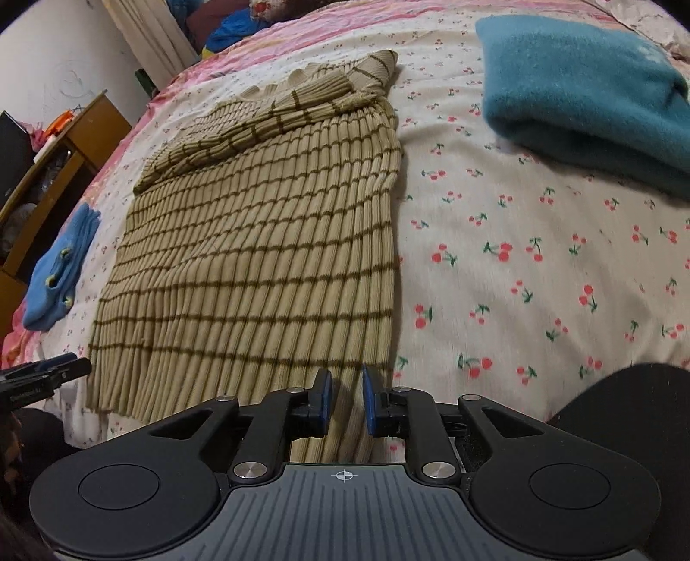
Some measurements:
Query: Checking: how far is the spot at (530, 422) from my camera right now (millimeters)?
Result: 69 millimeters
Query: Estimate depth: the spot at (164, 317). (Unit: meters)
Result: 0.245 meters
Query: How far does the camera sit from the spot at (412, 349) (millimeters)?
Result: 173 millimeters
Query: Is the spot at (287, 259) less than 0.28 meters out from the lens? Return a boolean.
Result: true
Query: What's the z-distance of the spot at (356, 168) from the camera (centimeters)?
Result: 24.2 centimeters
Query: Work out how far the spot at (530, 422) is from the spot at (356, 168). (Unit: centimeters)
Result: 22.3 centimeters
